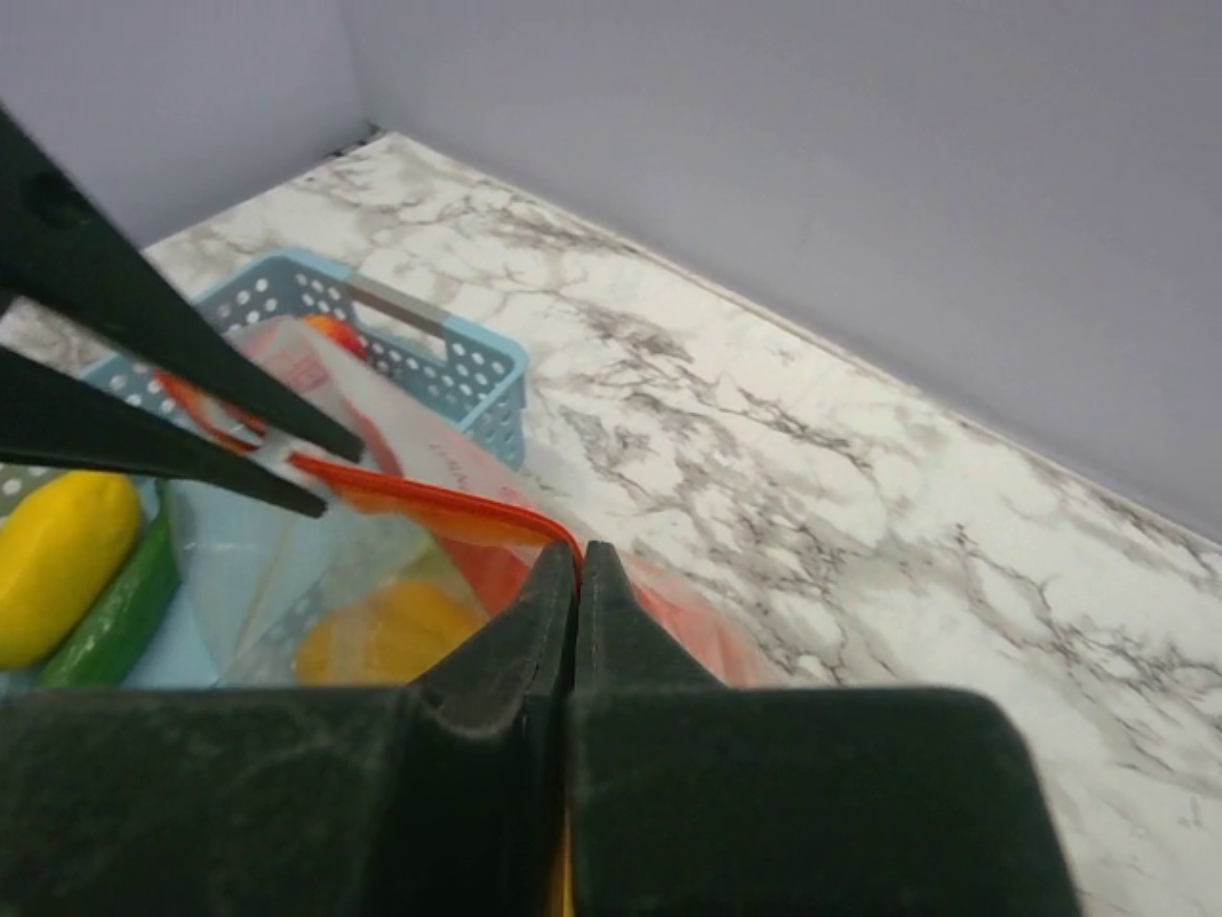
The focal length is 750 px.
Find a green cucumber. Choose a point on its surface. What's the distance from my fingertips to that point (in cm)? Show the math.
Where the fingertips would meet: at (585, 561), depth ≈ 14.9 cm
Green cucumber: at (111, 639), depth ≈ 37.1 cm
Ahead = object depth - fingertip depth = 37.1 - 14.9 = 22.2 cm
Right of the fingertips ≈ -24.7 cm
Down from the fingertips ≈ 6.9 cm
Distance = √(ahead² + right² + down²) = √(22.2² + (-24.7)² + 6.9²) = 33.9 cm
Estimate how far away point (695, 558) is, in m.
0.428
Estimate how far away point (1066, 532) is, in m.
0.437
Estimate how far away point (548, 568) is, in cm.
12.9
